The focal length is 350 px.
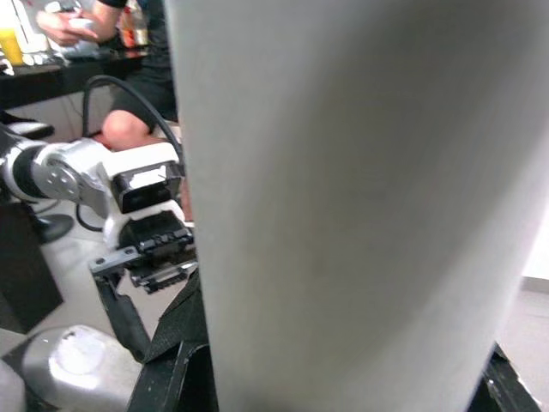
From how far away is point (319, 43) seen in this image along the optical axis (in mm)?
41

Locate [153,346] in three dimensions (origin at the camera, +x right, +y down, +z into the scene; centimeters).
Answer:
(-2.3, 2.8, 6.7)

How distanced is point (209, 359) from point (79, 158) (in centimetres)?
27.1

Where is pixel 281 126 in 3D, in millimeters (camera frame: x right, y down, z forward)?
(1, -10, 45)

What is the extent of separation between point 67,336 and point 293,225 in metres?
0.388

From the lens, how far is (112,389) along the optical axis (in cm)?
32.7

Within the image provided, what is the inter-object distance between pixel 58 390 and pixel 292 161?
0.386 metres

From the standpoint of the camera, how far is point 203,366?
0.209 ft

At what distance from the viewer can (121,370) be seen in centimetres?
33.4

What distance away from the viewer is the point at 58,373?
0.326 metres

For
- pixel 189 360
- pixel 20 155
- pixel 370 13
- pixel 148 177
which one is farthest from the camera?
pixel 20 155

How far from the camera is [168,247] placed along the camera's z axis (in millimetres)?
255

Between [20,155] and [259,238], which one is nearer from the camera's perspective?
[259,238]

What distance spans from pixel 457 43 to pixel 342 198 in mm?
23

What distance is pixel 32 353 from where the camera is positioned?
342 millimetres

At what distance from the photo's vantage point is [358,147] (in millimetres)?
44

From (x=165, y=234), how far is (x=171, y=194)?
1.19 inches

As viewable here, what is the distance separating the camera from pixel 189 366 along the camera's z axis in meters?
0.062

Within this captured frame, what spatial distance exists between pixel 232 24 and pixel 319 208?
26 mm

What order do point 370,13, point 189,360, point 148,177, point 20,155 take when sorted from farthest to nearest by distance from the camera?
point 20,155 > point 148,177 > point 189,360 > point 370,13

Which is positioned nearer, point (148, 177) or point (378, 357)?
point (378, 357)

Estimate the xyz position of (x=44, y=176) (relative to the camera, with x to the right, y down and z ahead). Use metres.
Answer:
(-0.211, -0.024, 0.319)
